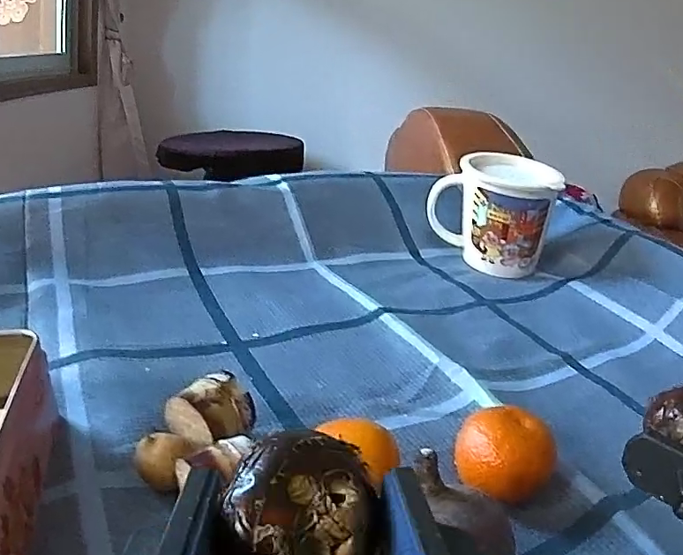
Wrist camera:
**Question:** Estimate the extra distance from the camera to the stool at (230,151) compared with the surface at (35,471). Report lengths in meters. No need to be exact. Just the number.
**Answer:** 1.9

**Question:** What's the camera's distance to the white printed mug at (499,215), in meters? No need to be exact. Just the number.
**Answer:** 0.5

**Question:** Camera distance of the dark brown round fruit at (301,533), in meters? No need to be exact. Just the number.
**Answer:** 0.1

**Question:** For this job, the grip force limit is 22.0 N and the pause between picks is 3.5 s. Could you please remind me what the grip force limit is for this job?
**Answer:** 22.0 N

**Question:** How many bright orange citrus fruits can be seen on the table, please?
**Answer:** Two orange fruits.

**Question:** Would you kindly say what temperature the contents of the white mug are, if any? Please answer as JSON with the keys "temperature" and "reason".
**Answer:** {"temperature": null, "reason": "I'm sorry, but the photo can't show how hot or cold anything in the mug is."}

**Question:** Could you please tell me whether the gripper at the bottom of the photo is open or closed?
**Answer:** The gripper is open, with its fingers apart on either side of a dark round object.

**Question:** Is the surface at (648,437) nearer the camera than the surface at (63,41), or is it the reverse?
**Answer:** surface at (648,437)

